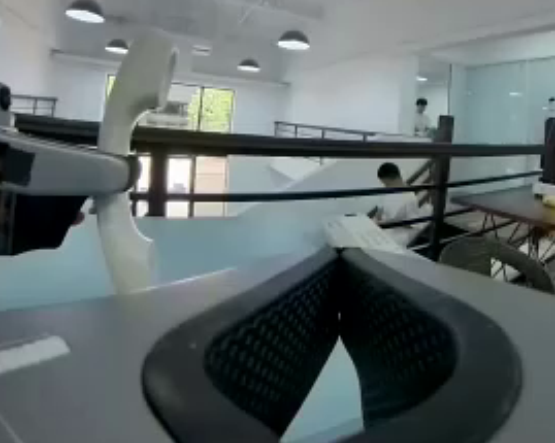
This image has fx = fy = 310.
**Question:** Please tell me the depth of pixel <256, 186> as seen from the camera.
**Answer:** Somewhere near 825.5 cm.

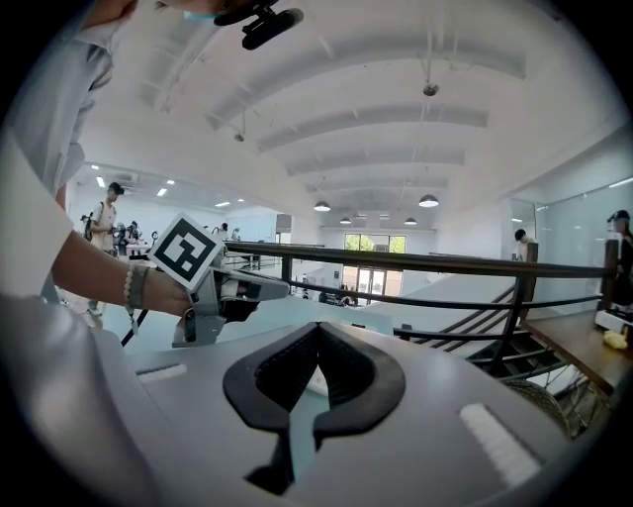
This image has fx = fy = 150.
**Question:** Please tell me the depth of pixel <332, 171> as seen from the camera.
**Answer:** Somewhere near 482.0 cm.

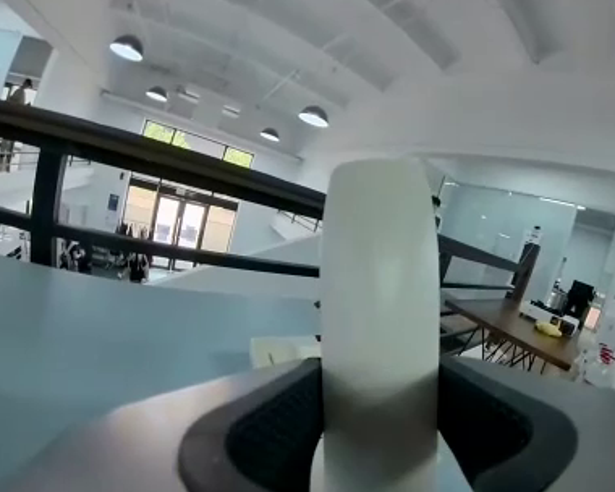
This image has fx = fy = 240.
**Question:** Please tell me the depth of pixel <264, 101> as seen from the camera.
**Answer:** Somewhere near 582.2 cm.

